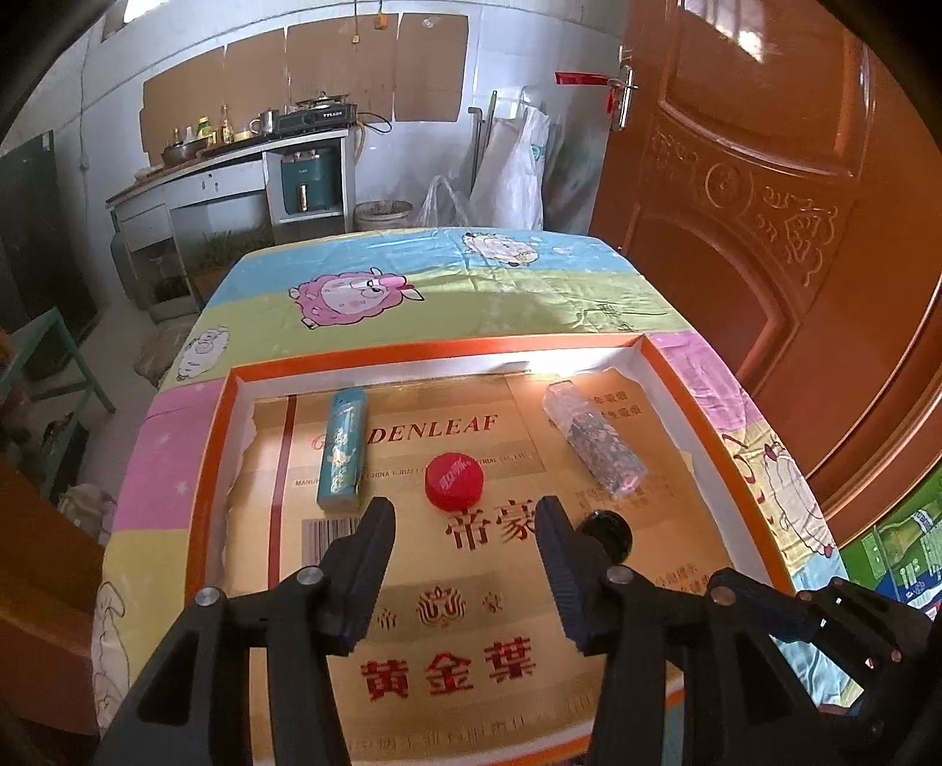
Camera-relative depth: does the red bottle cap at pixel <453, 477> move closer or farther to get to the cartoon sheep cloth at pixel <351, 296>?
Farther
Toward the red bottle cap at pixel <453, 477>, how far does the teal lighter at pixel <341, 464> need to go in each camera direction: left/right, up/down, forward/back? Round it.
6cm right, then 1cm down, then 0cm back
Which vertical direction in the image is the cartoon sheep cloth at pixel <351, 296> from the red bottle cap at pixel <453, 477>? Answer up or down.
Up
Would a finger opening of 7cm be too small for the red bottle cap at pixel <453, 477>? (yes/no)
No
